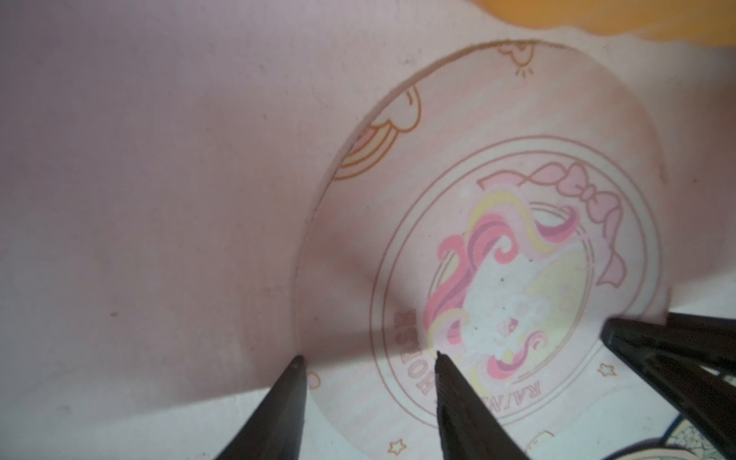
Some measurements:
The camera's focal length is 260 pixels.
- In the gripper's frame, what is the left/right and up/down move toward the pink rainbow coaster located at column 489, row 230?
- 4.6 cm right and 4.3 cm up.
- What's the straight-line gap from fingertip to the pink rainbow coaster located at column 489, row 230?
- About 6.7 cm.
